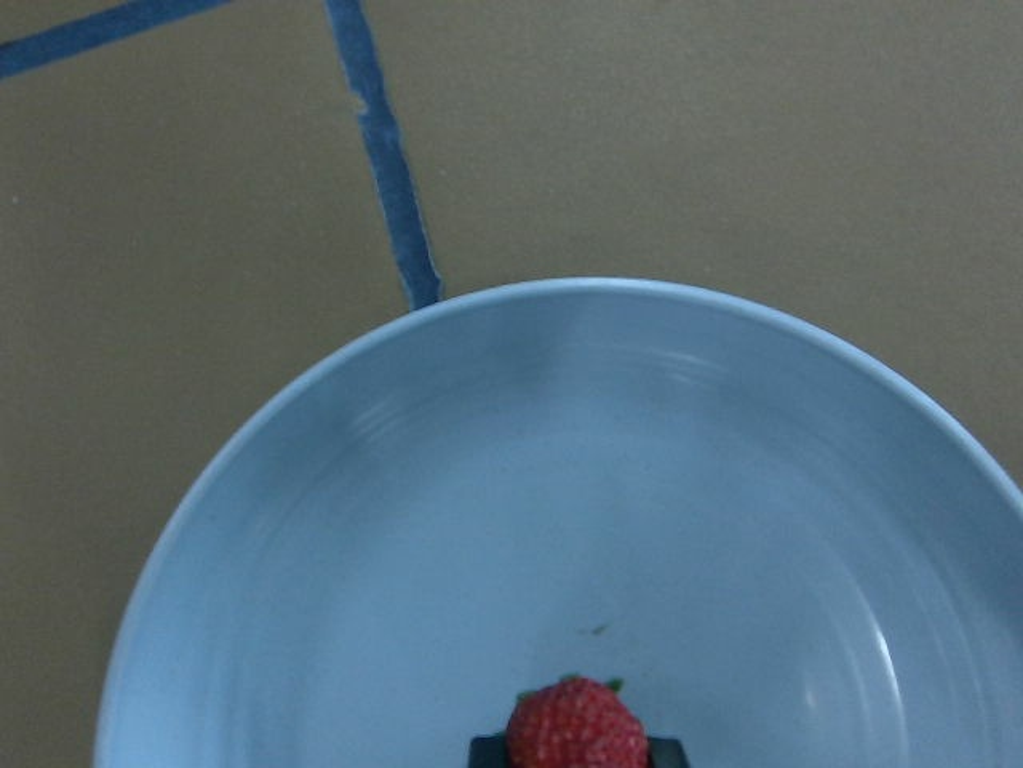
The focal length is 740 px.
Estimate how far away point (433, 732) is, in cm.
16.7
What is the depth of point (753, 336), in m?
0.155
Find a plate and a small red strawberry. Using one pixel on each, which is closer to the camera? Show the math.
Plate: pixel (659, 487), depth ≈ 17.0 cm
Small red strawberry: pixel (573, 724), depth ≈ 12.9 cm
Comparison: 12.9 < 17.0
Answer: small red strawberry
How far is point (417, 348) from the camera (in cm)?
16.0
